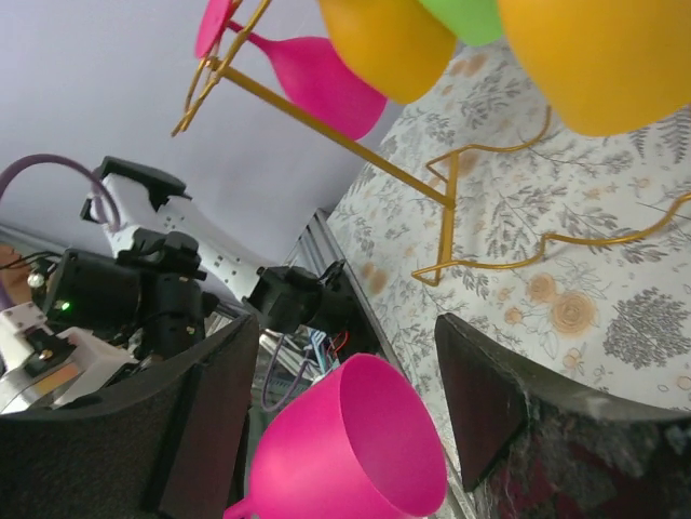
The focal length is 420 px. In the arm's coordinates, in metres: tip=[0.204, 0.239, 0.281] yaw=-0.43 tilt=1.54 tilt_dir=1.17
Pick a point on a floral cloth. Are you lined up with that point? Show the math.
Floral cloth: pixel (600, 316)
Spot straight below the gripper: (663, 446)
Offset right in the image ≈ -0.005 m
Offset up in the image ≈ 0.104 m
Image right, in the arm's axes = (cos(yaw), sin(yaw)) = (cos(-0.43), sin(-0.43)) = (0.909, -0.417)
Image up, in the arm's axes = (-sin(yaw), cos(yaw)) = (0.417, 0.909)
Move = offset right × image right + offset up × image up = -0.005 × (0.909, -0.417) + 0.104 × (0.417, 0.909) = (0.039, 0.097) m
New position = tip + move = (0.204, 0.239) + (0.039, 0.097) = (0.243, 0.336) m
Distance to move = √(0.039² + 0.097²) = 0.105 m
Lined up (within 0.02 m)? 0.105 ≥ 0.02, so no
